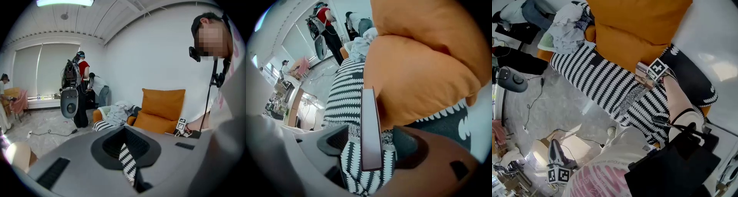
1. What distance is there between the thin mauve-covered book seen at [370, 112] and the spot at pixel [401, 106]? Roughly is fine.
Somewhere around 6 centimeters.
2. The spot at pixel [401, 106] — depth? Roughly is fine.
10 centimeters or so.
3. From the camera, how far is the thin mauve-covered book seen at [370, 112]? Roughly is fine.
About 10 centimeters from the camera.
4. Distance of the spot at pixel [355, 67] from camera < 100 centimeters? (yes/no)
yes
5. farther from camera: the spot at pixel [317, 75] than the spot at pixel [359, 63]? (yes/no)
yes
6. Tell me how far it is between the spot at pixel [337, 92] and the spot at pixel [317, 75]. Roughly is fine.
Around 196 centimeters.
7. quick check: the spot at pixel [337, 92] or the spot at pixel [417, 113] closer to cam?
The spot at pixel [417, 113] is in front.
